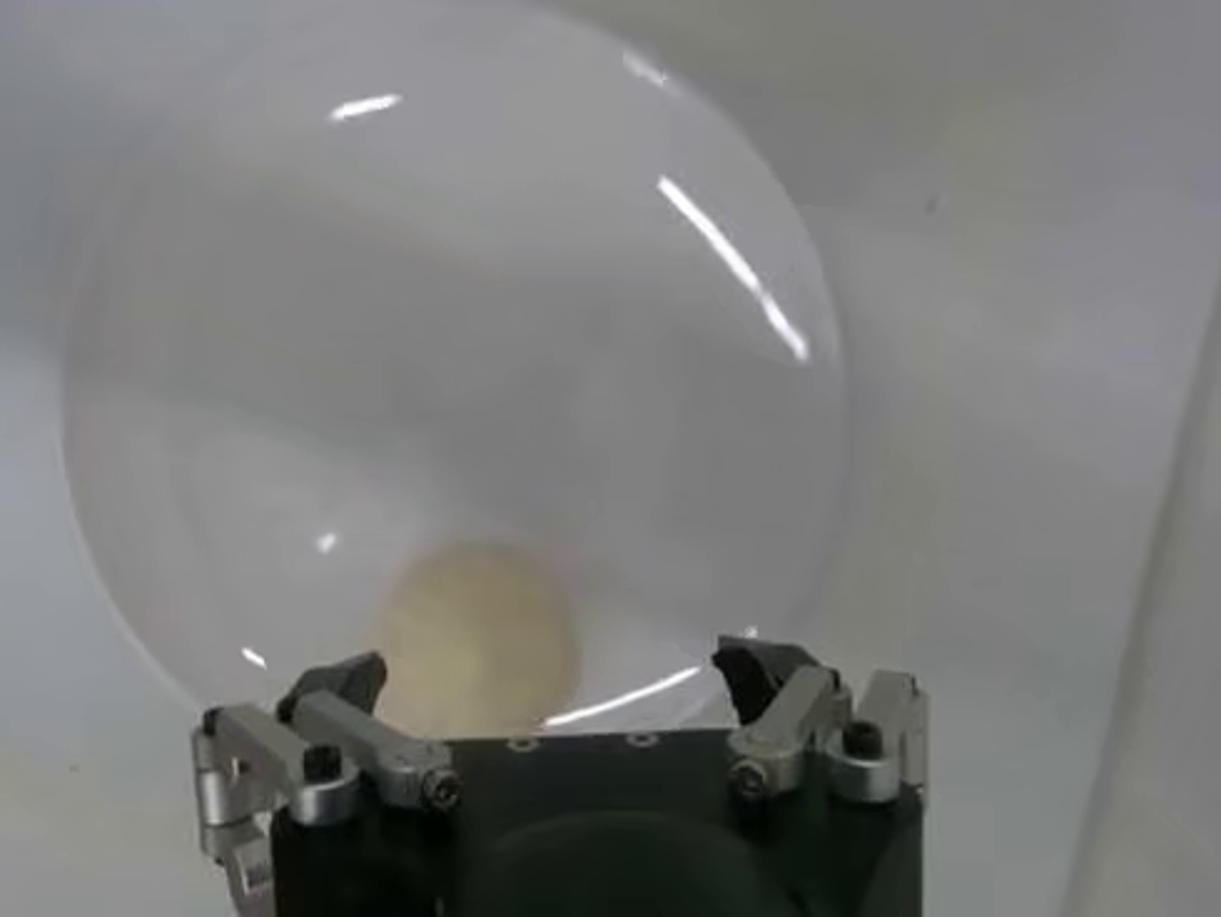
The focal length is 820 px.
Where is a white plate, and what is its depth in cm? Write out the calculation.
Position in the image: (457, 317)
Edges: (72, 336), (840, 387)
Apparent span = sqrt((840 - 72)^2 + (387 - 336)^2) = 770 px
Real span ≈ 32.7 cm
Distance from the camera = focal length * real span / apparent span = 820 * 32.7 / 770 = 34.8 cm
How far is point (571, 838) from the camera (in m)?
0.14
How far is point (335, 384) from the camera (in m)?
0.34
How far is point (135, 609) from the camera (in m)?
0.33
